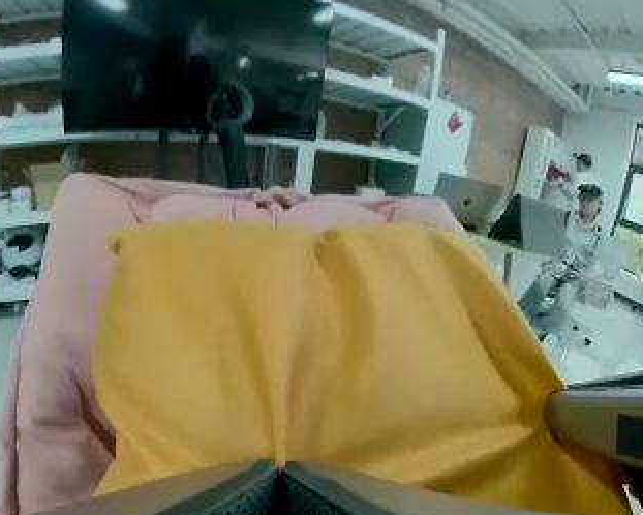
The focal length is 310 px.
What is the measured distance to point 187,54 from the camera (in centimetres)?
117.4

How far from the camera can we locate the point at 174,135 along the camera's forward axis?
1757 millimetres

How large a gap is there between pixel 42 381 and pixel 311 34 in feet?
5.442

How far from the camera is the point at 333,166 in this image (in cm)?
260.0

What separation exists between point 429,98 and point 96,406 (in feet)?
8.230

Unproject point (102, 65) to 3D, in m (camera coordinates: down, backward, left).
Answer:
(-0.848, -1.032, 0.868)

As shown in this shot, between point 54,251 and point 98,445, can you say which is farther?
point 54,251

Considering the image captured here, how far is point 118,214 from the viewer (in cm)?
36.0

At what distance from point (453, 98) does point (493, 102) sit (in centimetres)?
73.6

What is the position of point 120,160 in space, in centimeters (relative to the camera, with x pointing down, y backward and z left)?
(-67.3, -175.1, 126.2)

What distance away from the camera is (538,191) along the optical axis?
13.134 feet

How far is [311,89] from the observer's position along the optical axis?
1464 mm

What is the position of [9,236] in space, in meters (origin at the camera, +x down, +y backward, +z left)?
(-0.205, -1.338, 1.848)

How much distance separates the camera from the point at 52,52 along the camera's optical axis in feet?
3.330

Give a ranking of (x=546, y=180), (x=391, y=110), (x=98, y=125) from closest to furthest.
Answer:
1. (x=98, y=125)
2. (x=391, y=110)
3. (x=546, y=180)

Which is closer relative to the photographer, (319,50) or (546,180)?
(319,50)

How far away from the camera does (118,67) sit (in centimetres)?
106.7

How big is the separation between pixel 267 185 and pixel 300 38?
1146 mm

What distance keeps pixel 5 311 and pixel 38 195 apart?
0.766m

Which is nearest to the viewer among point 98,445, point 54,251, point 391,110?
point 98,445

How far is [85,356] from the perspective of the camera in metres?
0.255

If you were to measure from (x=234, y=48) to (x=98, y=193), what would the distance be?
123.3 centimetres

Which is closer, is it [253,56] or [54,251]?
[54,251]
